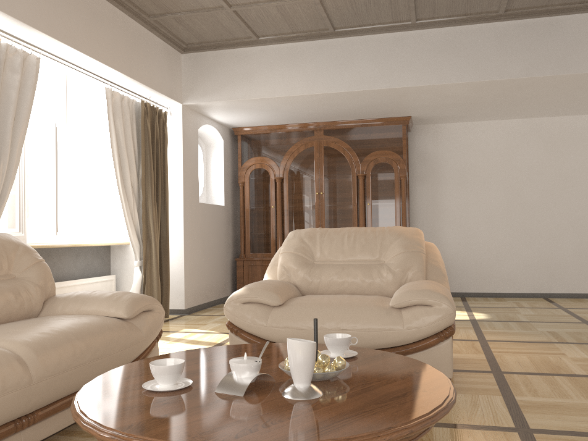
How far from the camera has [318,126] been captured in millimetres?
7075

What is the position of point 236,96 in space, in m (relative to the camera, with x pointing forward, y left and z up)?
(5.87, 0.61, 1.32)

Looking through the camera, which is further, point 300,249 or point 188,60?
point 188,60

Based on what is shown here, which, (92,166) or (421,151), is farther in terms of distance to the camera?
(421,151)

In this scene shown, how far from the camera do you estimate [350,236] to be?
3680mm

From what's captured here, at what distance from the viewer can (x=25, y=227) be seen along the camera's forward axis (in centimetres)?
441

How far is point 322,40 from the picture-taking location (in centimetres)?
565

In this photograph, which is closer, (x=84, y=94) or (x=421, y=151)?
(x=84, y=94)

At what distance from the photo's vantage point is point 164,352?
402cm

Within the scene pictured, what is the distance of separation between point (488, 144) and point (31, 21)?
5.49 m

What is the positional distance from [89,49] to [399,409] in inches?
158

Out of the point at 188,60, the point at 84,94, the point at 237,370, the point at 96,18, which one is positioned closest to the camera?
the point at 237,370

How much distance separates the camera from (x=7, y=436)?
6.28 ft

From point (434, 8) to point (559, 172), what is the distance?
3.11 meters

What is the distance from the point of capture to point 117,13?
15.8 feet

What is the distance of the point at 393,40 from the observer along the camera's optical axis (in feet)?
17.9

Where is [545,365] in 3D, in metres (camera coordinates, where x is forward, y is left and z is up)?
(3.44, -1.59, -0.92)

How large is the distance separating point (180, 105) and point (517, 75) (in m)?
3.47

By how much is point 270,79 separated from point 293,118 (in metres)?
1.12

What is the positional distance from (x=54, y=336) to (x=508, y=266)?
6.10 m

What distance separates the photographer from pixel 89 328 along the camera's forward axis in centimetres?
242

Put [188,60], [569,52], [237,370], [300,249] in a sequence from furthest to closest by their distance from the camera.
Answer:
[188,60]
[569,52]
[300,249]
[237,370]

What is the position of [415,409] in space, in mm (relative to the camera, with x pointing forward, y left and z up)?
(1407, -315, -489)
